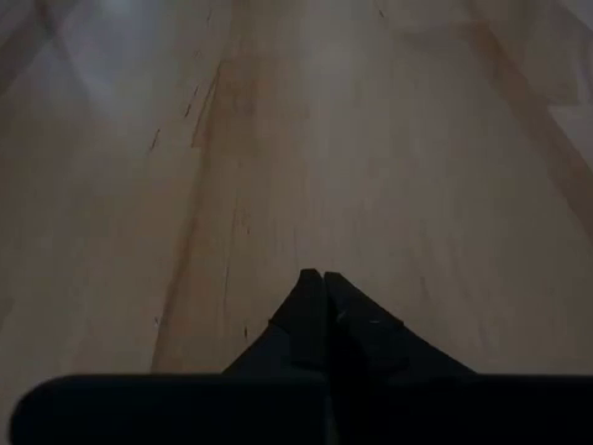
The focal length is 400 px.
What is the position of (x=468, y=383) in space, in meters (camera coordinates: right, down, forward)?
(0.016, 0.015, 0.037)

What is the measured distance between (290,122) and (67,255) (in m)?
0.088

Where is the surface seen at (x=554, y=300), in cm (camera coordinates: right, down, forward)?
(6.3, 1.9, 9.8)

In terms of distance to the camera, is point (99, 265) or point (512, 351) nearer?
point (512, 351)

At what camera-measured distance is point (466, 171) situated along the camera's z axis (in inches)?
5.07

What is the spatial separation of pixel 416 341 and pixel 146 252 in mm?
80

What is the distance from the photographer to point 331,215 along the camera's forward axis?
121 mm

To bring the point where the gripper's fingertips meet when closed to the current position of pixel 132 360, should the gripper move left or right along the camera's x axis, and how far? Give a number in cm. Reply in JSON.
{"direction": "left", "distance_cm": 4.9}

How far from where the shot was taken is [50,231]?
0.402 feet

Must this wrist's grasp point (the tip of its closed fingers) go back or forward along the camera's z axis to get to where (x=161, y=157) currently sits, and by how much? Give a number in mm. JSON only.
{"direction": "forward", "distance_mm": 32}

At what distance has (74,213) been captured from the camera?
0.127 m

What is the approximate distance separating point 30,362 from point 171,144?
0.273 feet

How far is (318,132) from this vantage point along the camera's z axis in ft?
0.482

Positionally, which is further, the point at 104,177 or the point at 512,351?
the point at 104,177

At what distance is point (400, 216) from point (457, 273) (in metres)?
0.024

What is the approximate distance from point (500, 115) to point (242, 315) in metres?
0.116

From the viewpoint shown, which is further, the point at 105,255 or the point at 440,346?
the point at 105,255

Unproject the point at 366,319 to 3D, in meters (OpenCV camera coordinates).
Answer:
(0.014, 0.019, 0.078)

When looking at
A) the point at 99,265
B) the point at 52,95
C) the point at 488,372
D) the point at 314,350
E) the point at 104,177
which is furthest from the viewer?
the point at 52,95

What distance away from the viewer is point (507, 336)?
9.3 cm

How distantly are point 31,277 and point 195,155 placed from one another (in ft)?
0.209

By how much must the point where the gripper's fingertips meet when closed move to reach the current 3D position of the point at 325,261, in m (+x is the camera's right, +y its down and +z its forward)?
(-0.001, -0.009, 0.001)

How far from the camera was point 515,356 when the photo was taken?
9.1 cm

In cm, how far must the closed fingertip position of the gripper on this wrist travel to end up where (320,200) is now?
3.1

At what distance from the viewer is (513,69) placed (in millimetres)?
163

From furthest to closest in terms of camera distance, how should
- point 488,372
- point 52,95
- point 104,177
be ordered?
point 52,95, point 104,177, point 488,372

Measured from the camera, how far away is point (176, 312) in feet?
0.338
